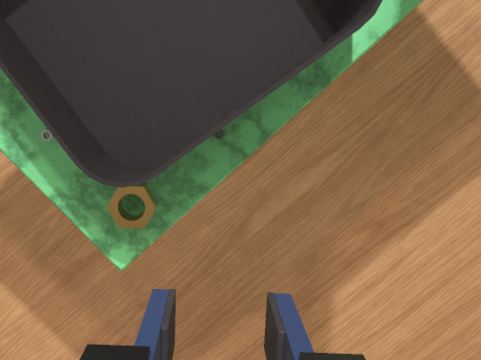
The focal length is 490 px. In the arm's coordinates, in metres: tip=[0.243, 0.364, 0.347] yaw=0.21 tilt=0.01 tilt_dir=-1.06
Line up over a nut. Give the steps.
Nut: pixel (127, 218)
Where the gripper would land: (215, 181)
Error right in the picture ≈ -0.079 m
Error up in the picture ≈ -0.034 m
Picture right, in the arm's axes = (cos(yaw), sin(yaw)) = (cos(0.21), sin(0.21)) = (0.978, 0.208)
Picture up, in the arm's axes = (-sin(yaw), cos(yaw)) = (-0.208, 0.978)
Move = error right × picture right + error up × picture up = -0.079 × (0.978, 0.208) + (-0.034) × (-0.208, 0.978) = (-0.070, -0.050) m
New position = tip + move = (0.243, 0.364) + (-0.070, -0.050) = (0.173, 0.314) m
Length of the move = √((-0.070)² + (-0.050)²) = 0.086 m
Lined up before moving (within 0.02 m)? 0.086 ≥ 0.02, so no
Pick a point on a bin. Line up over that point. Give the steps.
Bin: pixel (154, 43)
Where the gripper would land: (215, 181)
Error right in the picture ≈ -0.056 m
Error up in the picture ≈ 0.119 m
Picture right, in the arm's axes = (cos(yaw), sin(yaw)) = (cos(0.21), sin(0.21)) = (0.978, 0.208)
Picture up, in the arm's axes = (-sin(yaw), cos(yaw)) = (-0.208, 0.978)
Move = error right × picture right + error up × picture up = -0.056 × (0.978, 0.208) + 0.119 × (-0.208, 0.978) = (-0.080, 0.105) m
New position = tip + move = (0.243, 0.364) + (-0.080, 0.105) = (0.163, 0.469) m
Length of the move = √((-0.080)² + 0.105²) = 0.132 m
Lined up before moving (within 0.02 m)? 0.132 ≥ 0.02, so no
